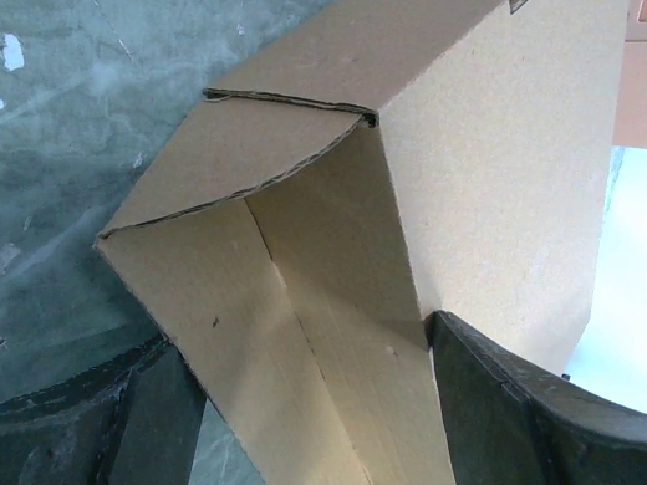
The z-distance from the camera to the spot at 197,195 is 10 cm.
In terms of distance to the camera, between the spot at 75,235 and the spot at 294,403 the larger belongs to the spot at 294,403.
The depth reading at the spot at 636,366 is 68 cm.
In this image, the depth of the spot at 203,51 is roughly 13 cm.
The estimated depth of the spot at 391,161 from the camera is 10 cm.
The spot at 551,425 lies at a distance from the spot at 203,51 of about 12 cm.
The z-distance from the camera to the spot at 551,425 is 7 cm.
